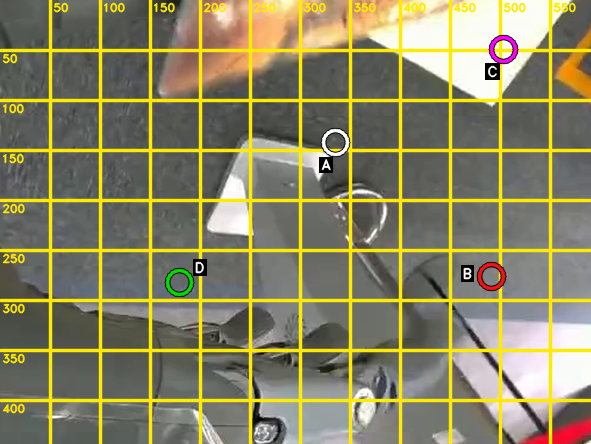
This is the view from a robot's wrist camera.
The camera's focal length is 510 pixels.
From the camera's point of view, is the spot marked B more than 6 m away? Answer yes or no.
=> No
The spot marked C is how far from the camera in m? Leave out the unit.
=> 0.48
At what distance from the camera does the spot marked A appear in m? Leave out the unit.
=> 1.49
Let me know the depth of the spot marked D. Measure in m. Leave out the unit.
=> 1.60
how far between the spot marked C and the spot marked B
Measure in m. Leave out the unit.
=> 2.04
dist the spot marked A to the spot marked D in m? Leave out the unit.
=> 0.65
